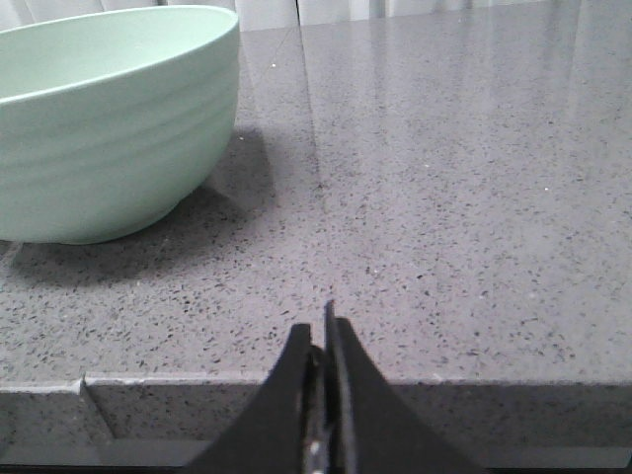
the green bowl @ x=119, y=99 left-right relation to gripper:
left
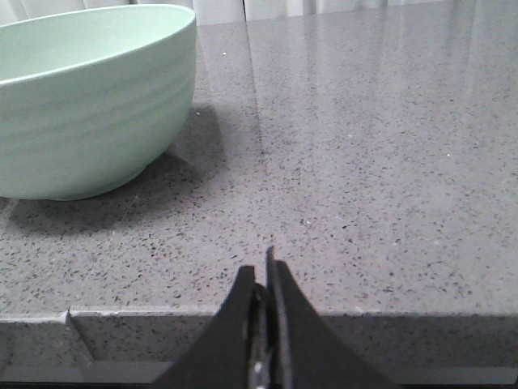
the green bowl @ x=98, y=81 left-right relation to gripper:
left
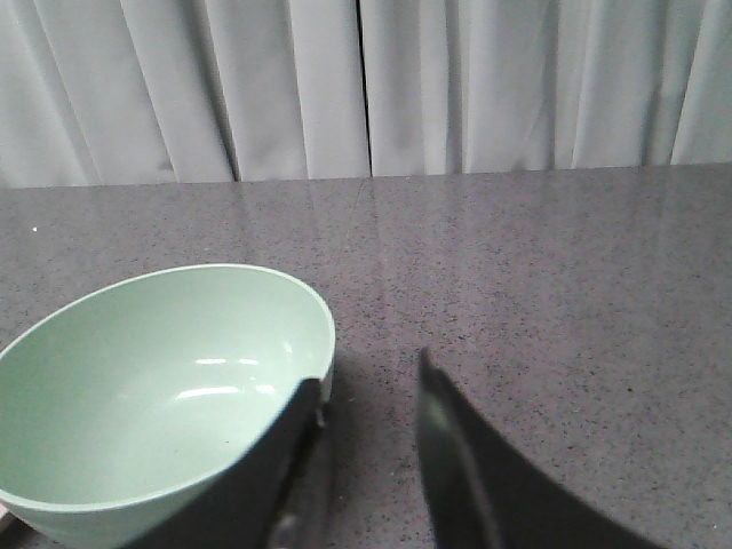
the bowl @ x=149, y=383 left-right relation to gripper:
left
